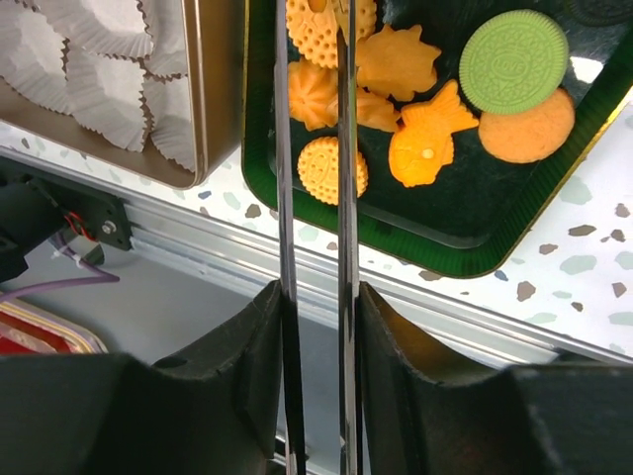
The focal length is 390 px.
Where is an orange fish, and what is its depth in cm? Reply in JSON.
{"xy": [420, 147], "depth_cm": 21.2}
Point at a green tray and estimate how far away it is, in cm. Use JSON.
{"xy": [456, 227], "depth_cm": 26.0}
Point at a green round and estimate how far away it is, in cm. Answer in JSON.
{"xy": [512, 63], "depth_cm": 17.5}
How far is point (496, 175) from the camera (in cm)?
22.6
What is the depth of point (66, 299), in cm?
58.8
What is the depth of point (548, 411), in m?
0.031
